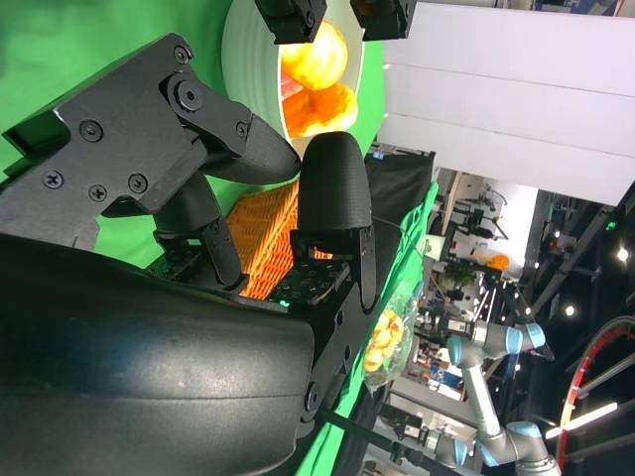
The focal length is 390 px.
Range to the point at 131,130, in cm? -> Approx. 8.9 cm
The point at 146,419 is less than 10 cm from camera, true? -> Yes
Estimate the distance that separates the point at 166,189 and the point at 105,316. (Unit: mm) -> Approx. 44 mm
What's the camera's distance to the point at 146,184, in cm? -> Approx. 9.3 cm
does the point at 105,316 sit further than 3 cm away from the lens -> Yes
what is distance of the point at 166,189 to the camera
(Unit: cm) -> Approx. 10.0 cm
